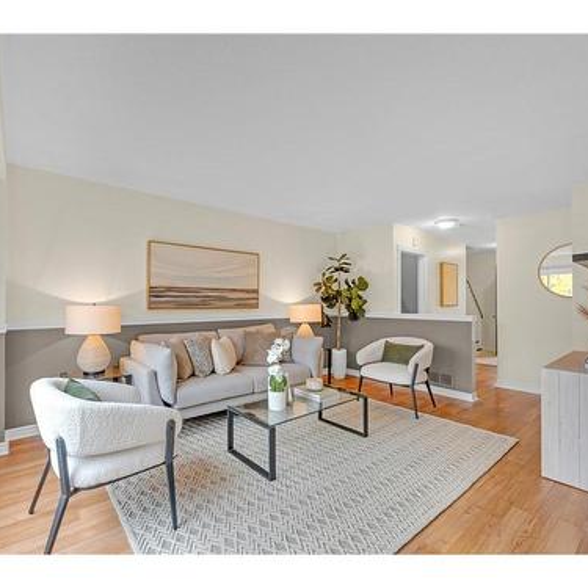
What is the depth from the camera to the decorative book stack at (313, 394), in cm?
283.8
